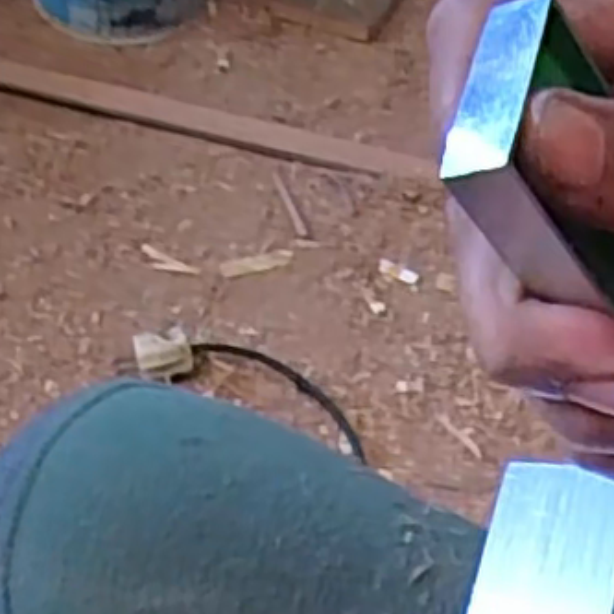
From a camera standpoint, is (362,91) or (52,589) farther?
(362,91)

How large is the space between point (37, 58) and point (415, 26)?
39.4cm

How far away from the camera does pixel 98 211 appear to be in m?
0.960

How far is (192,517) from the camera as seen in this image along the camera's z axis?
310mm

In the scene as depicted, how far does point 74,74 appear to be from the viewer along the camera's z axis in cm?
106.8

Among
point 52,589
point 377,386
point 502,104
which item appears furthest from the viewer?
point 377,386

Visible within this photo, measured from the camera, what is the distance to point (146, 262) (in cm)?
91.9

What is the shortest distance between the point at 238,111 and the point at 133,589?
0.804 m

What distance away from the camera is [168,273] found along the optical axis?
91.3 centimetres

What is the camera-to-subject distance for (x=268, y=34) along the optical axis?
3.729ft

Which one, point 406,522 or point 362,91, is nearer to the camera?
point 406,522

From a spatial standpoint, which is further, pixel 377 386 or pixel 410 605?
pixel 377 386

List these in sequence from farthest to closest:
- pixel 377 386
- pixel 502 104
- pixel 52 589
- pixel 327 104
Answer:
1. pixel 327 104
2. pixel 377 386
3. pixel 52 589
4. pixel 502 104

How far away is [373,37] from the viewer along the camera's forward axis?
3.739 feet

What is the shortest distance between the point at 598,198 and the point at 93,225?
2.647ft

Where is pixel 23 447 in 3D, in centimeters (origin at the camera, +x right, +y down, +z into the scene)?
(-8.4, 4.1, 32.9)

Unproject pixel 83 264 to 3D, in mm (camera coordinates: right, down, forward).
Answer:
(-185, -35, 914)

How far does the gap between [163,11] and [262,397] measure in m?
0.470

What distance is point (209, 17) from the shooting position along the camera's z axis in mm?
1148

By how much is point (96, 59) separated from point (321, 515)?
0.855m

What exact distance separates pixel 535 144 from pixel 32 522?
200mm

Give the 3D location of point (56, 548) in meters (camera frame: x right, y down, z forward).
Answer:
(-0.069, 0.066, 0.306)

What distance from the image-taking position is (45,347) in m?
0.859
